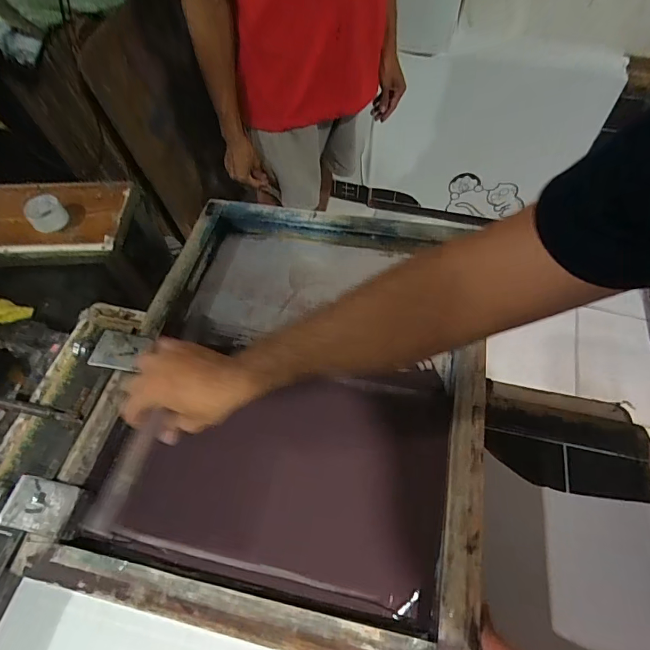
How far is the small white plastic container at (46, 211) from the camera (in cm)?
99.4
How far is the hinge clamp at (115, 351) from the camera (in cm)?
56.0
